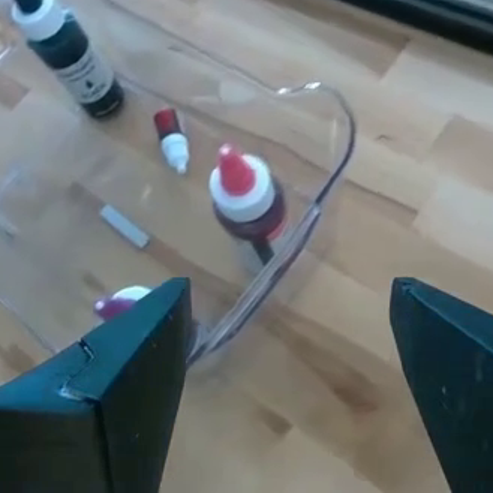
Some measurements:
<question>Suppose someone stood far beyond both objects, looking straight back toward the camera. Which would be nearer to them, the red-capped bottle at x=243, y=185 or the taller dark bottle at x=59, y=44?</question>
<answer>the taller dark bottle</answer>
<question>If the photo is flipped horizontally, on which side of the red-capped bottle at x=243, y=185 would the taller dark bottle at x=59, y=44 appear: right or left?</question>
<answer>right</answer>
<question>If the red-capped bottle at x=243, y=185 tows the taller dark bottle at x=59, y=44 behind it, which way is the pair heading in the image, left or right?</question>
<answer>right</answer>
<question>Were the two exactly the same model, which would appear bigger in this gripper's view, the red-capped bottle at x=243, y=185 or the taller dark bottle at x=59, y=44?</question>
<answer>the red-capped bottle</answer>
